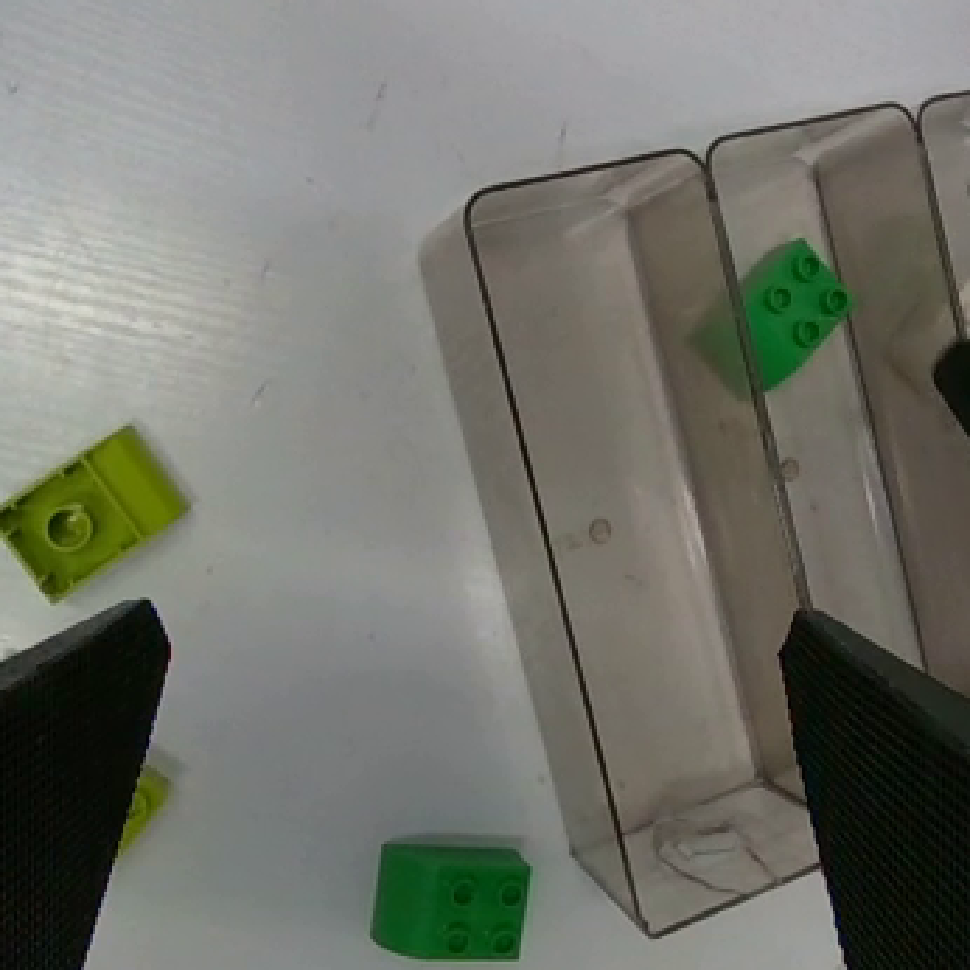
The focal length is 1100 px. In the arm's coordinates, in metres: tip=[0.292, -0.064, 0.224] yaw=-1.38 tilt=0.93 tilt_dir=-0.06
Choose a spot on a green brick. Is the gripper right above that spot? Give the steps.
Green brick: pixel (452, 898)
Going straight down, the gripper lands at: (293, 553)
Error right in the image: about 0.049 m
Error up in the image: about -0.109 m
Image right, in the arm's axes = (cos(yaw), sin(yaw)) = (cos(-1.38), sin(-1.38)) = (0.190, -0.982)
Image up, in the arm's axes = (-sin(yaw), cos(yaw)) = (0.982, 0.190)
Move = error right * image right + error up * image up = 0.049 * (0.190, -0.982) + (-0.109) * (0.982, 0.190) = (-0.098, -0.069) m
Target = tip + move = (0.292, -0.064) + (-0.098, -0.069) = (0.194, -0.133) m
Distance to move = sqrt((-0.098)^2 + (-0.069)^2) = 0.120 m
Lined up (within 0.02 m)? 0.120 >= 0.02, so no
